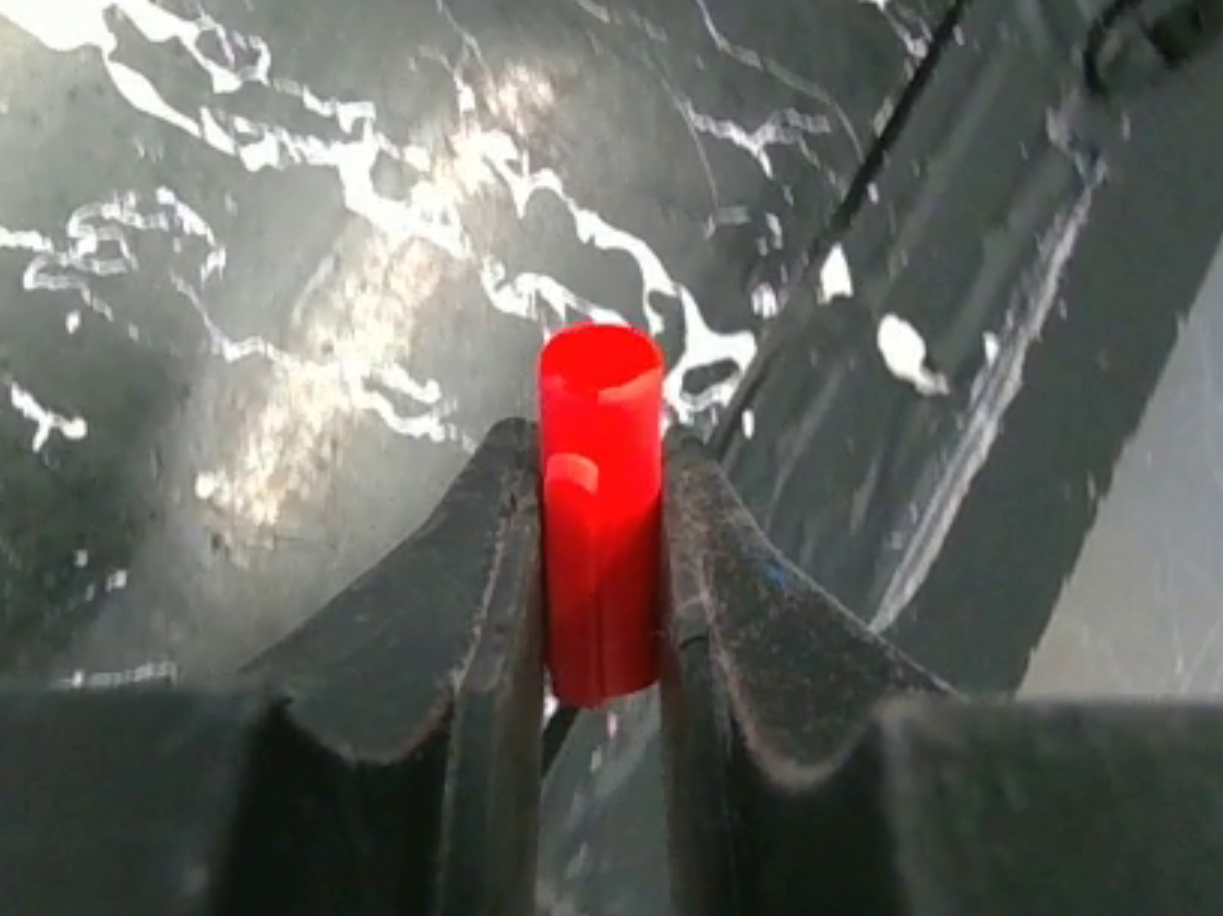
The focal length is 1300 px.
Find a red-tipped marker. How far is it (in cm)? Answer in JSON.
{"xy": [596, 358], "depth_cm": 11.2}
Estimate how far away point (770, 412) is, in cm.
33.1
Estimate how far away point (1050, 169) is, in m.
0.374
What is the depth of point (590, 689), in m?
0.122
